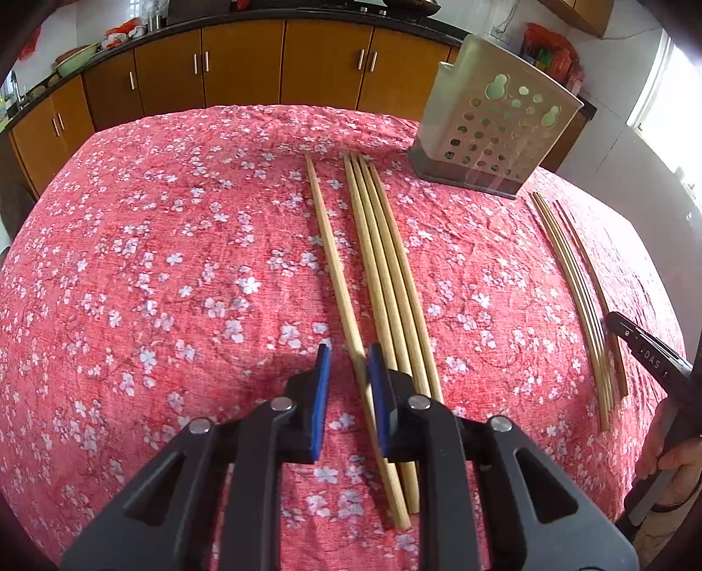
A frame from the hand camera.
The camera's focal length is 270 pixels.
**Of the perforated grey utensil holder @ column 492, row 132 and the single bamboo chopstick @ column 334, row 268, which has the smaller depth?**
the single bamboo chopstick

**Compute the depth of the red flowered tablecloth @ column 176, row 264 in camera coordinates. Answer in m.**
0.14 m

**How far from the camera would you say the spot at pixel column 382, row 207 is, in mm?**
190 mm

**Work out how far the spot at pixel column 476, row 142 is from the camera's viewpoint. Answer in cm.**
19 cm

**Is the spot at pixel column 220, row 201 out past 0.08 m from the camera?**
yes

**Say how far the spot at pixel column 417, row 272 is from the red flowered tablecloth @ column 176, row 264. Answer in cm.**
15 cm

